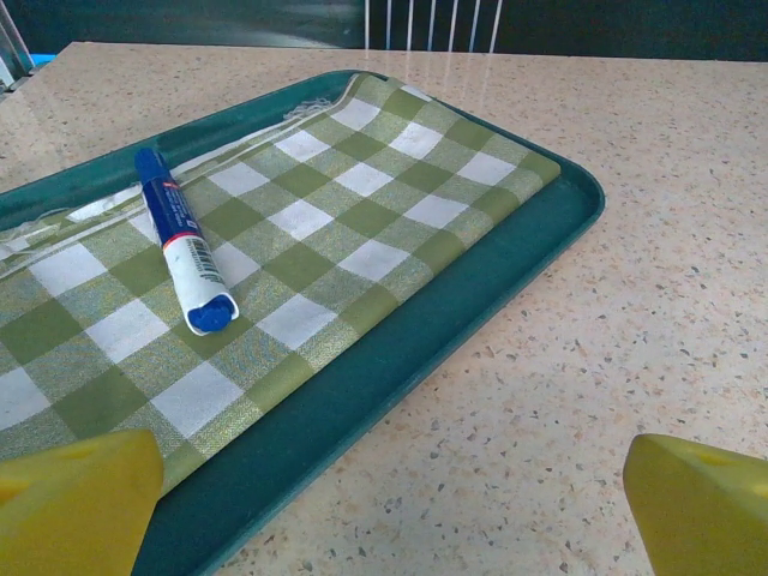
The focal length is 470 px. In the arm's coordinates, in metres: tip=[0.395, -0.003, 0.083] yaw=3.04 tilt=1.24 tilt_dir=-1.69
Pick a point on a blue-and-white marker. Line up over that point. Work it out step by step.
Blue-and-white marker: pixel (181, 233)
Spot straight below the gripper: (379, 557)
Gap right in the picture ≈ -0.092 m
Gap up in the picture ≈ 0.119 m
Picture right, in the arm's axes = (cos(yaw), sin(yaw)) = (cos(3.04), sin(3.04)) = (-0.995, 0.101)
Picture up, in the arm's axes = (-sin(yaw), cos(yaw)) = (-0.101, -0.995)
Move = gap right × picture right + gap up × picture up = -0.092 × (-0.995, 0.101) + 0.119 × (-0.101, -0.995) = (0.080, -0.128) m
Goal = tip + move = (0.395, -0.003) + (0.080, -0.128) = (0.475, -0.131) m
Distance to move = √(0.080² + (-0.128)²) = 0.151 m
Lined up to begin with (within 0.02 m)? 0.151 ≥ 0.02, so no
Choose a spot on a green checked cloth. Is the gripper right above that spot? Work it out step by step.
Green checked cloth: pixel (359, 204)
Spot straight below the gripper: (379, 557)
Gap right in the picture ≈ -0.015 m
Gap up in the picture ≈ 0.164 m
Picture right, in the arm's axes = (cos(yaw), sin(yaw)) = (cos(3.04), sin(3.04)) = (-0.995, 0.101)
Picture up, in the arm's axes = (-sin(yaw), cos(yaw)) = (-0.101, -0.995)
Move = gap right × picture right + gap up × picture up = -0.015 × (-0.995, 0.101) + 0.164 × (-0.101, -0.995) = (-0.002, -0.165) m
Goal = tip + move = (0.395, -0.003) + (-0.002, -0.165) = (0.393, -0.168) m
Distance to move = √((-0.002)² + (-0.165)²) = 0.165 m
Lined up (within 0.02 m)? 0.165 ≥ 0.02, so no
